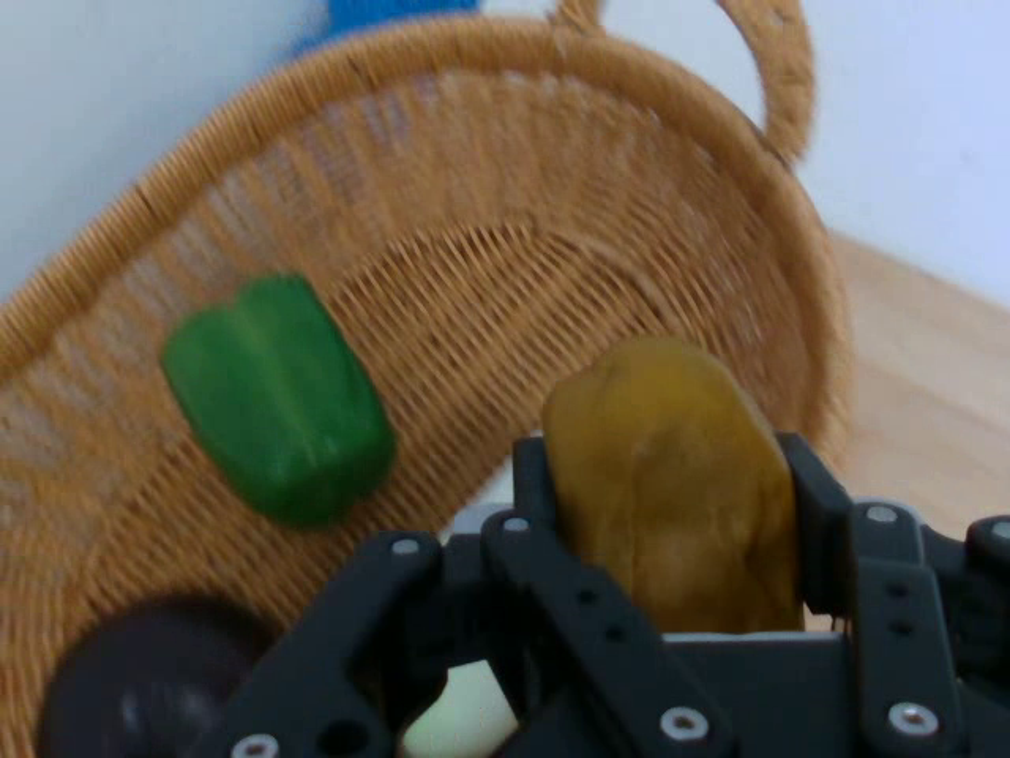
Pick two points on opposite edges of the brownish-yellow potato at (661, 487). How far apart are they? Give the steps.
Physical size ≈ 4.0 cm
Edge pixels: (558, 495), (791, 477)
Size in pixels = √((791 - 558)² + (495 - 477)²) = 234 px
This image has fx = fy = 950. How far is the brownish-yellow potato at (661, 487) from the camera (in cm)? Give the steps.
Distance = focal length × physical size / size in pixels = 950 × 4.0 / 234 = 16.2 cm
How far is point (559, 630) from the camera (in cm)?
11.0
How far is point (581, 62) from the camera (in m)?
0.356
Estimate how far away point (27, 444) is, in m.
0.354
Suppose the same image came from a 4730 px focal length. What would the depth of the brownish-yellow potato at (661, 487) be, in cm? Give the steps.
Distance = focal length × physical size / size in pixels = 4730 × 4.0 / 234 = 80.9 cm
